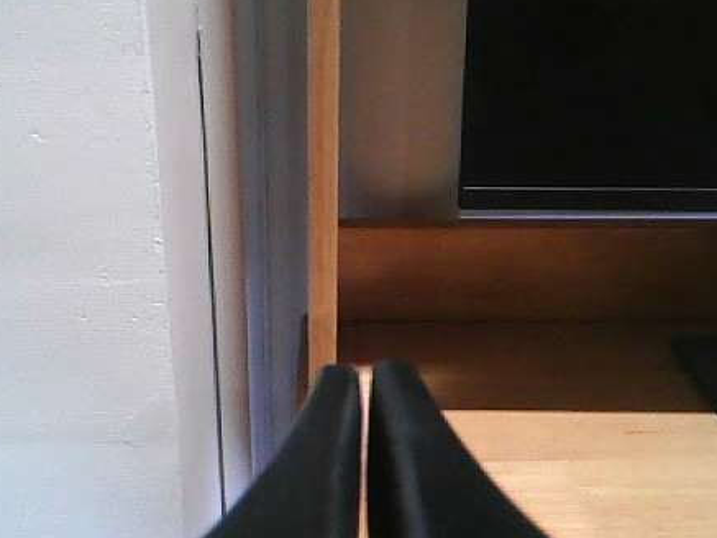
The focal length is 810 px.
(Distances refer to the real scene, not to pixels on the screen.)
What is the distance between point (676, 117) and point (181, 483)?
33.0 centimetres

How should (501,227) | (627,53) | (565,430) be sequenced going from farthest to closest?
(501,227)
(565,430)
(627,53)

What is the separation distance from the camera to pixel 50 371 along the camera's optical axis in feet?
1.360

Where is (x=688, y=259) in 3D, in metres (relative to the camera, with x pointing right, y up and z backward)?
(0.254, 0.007, -0.627)

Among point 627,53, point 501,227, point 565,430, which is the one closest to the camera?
point 627,53

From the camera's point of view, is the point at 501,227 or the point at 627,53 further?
the point at 501,227

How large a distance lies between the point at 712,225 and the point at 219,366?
0.390m

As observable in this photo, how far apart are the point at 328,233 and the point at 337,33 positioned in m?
0.096

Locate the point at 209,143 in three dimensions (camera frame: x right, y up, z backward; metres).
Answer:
(-0.077, 0.065, -0.414)

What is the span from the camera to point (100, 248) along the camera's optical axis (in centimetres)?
38.9

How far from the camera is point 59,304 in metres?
0.400

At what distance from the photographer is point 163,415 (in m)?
0.430

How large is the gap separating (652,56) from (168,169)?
0.829ft

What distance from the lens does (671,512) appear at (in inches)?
16.48

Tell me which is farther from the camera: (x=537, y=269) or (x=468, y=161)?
(x=537, y=269)

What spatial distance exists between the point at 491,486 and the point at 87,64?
1.053ft

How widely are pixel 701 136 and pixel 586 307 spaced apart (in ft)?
0.753

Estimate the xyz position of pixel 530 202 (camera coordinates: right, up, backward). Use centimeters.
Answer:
(9.5, 3.7, -44.4)

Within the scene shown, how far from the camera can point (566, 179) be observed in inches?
17.32

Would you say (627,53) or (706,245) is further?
(706,245)

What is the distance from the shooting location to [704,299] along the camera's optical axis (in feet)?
2.096

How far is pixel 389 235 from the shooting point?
0.618 metres

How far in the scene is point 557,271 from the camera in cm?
62.7
